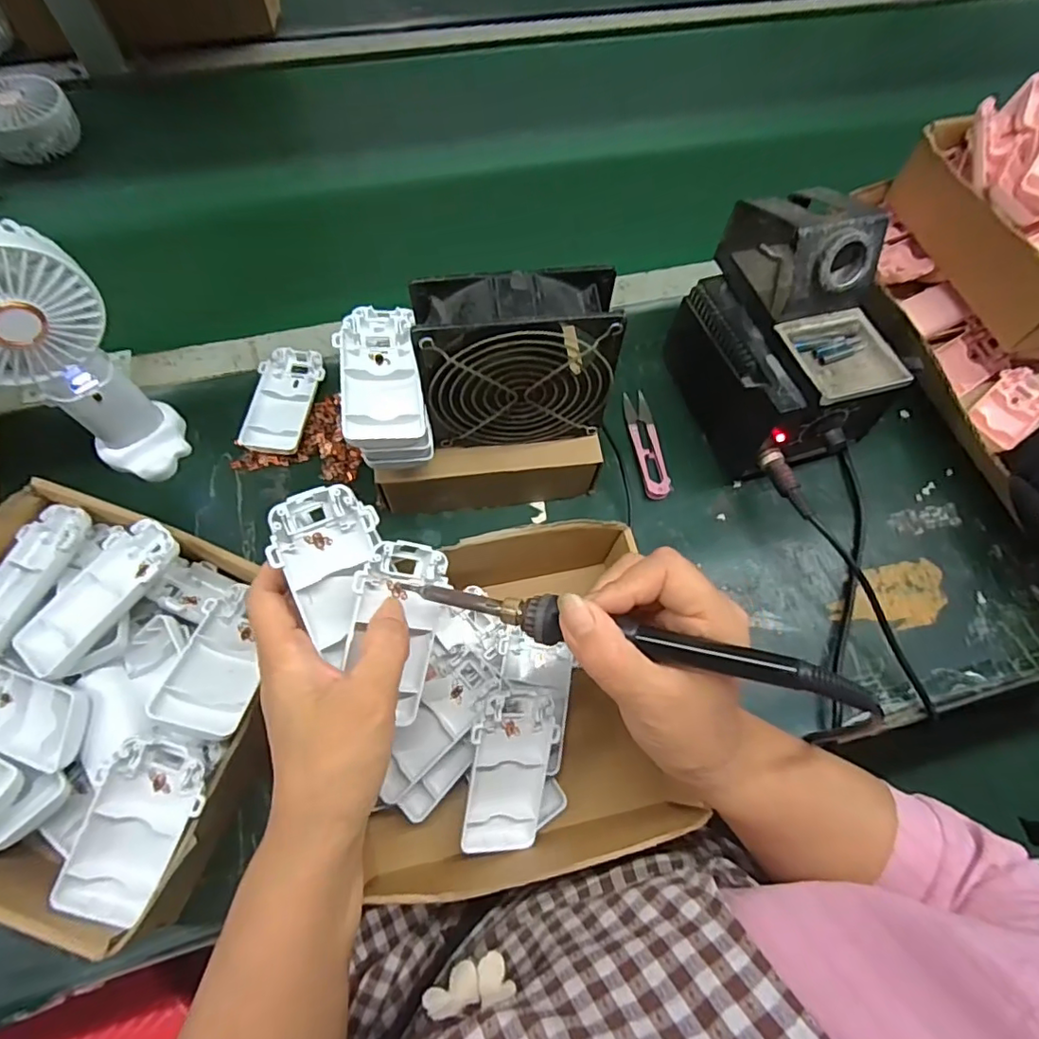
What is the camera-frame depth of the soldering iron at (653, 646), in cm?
25.0
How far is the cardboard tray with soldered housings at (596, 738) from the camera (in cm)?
35.9
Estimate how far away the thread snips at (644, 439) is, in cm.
47.6
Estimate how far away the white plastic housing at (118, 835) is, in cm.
28.8
